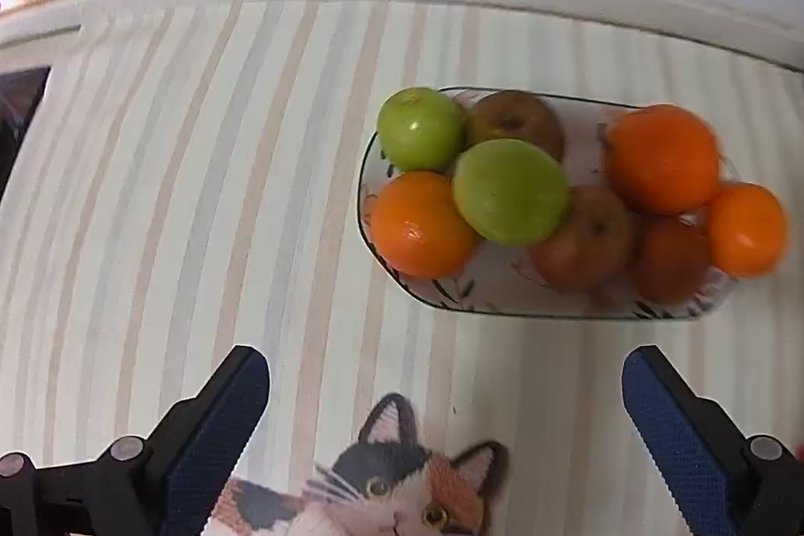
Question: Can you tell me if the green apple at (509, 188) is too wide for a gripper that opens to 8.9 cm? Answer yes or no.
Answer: no

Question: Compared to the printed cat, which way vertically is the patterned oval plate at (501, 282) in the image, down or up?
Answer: up

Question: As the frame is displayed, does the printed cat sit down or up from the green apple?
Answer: down

